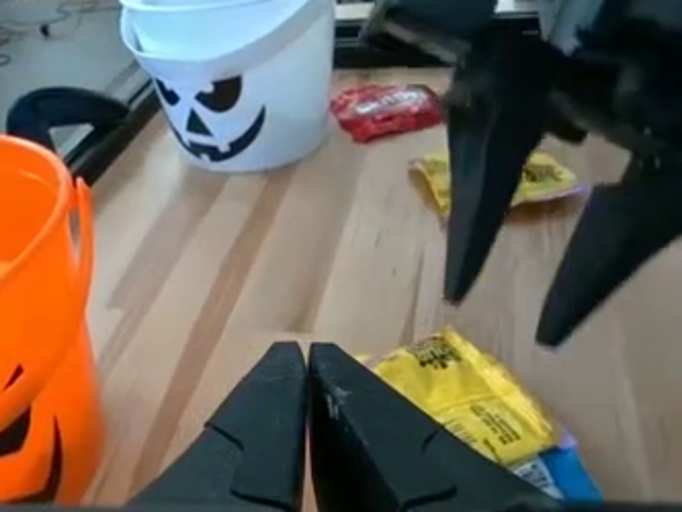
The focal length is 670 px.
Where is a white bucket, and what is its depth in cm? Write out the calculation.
Location: (240, 89)
Endpoints: (138, 59), (332, 59)
Size in pixels = 332 - 138 = 194 px
Real size ≈ 12.5 cm
Distance = focal length · real size / size in pixels = 670 · 12.5 / 194 = 43.2 cm
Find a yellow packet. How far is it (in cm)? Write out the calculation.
Location: (441, 371)
Endpoints: (408, 347), (546, 450)
Size in pixels = √((546 - 408)² + (450 - 347)²) = 172 px
Real size ≈ 6.6 cm
Distance = focal length · real size / size in pixels = 670 · 6.6 / 172 = 25.7 cm
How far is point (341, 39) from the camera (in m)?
0.583
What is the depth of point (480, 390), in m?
0.248
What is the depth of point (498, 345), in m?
0.292
